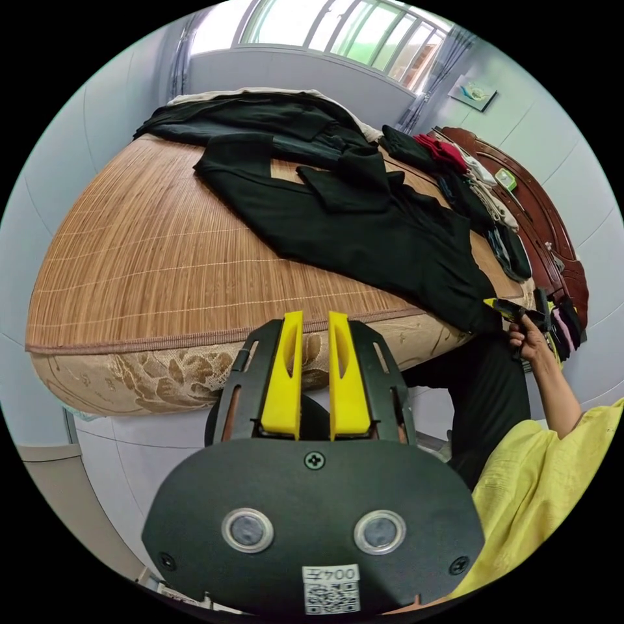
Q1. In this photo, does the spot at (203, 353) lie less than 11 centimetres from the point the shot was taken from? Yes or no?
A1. No.

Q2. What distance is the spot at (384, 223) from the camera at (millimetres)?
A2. 426 millimetres.

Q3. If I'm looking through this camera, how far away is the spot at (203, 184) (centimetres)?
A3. 33.4 centimetres.

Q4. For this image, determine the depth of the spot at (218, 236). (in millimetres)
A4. 292 millimetres.

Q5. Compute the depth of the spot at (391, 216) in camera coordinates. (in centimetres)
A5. 44.5 centimetres.

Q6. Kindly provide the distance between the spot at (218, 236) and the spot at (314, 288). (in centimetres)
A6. 20.3 centimetres.

